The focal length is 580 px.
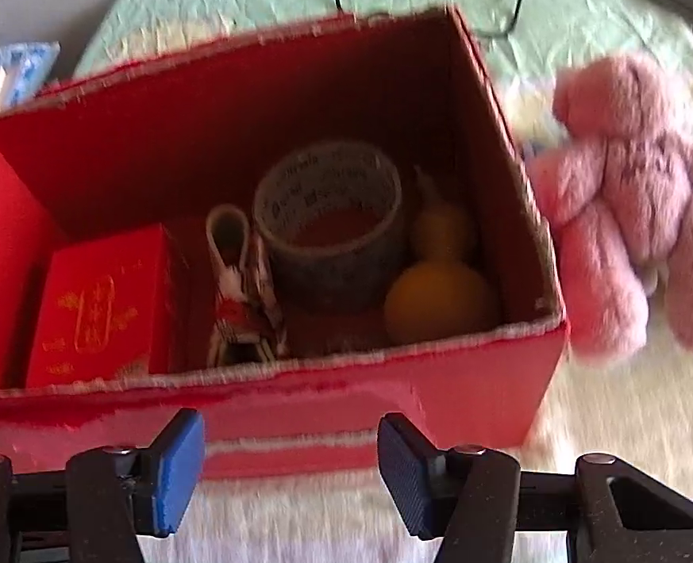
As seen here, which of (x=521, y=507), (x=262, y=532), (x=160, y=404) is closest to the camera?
(x=521, y=507)

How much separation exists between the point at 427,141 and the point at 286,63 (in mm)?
83

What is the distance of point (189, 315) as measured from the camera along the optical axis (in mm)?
282

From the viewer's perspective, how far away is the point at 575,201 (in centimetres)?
21.1

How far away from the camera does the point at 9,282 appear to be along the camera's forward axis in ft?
0.849

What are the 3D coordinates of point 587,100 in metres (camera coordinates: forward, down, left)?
(0.219, -0.074, -0.101)

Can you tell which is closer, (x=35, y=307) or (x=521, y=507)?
(x=521, y=507)

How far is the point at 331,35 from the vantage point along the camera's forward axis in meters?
0.242

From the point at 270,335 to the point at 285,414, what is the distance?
83mm

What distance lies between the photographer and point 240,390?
0.528ft

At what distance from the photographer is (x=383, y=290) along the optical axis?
0.876 feet

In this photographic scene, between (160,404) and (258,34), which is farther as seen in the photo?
(258,34)

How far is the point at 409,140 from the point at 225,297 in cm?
12.2

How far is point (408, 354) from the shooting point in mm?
152

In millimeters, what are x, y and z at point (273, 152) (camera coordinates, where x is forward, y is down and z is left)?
(289, -65, 36)

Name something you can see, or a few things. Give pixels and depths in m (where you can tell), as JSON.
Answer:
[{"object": "small knotted ornament", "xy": [240, 311], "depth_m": 0.248}, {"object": "orange gourd", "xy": [439, 287], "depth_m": 0.238}, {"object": "bed", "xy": [689, 461], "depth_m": 0.213}, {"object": "red packet", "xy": [102, 319], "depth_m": 0.250}, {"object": "pink plush", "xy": [641, 208], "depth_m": 0.201}, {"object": "red box", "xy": [213, 422]}]

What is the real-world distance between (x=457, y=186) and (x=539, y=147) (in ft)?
0.194

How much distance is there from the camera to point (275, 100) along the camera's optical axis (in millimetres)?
264
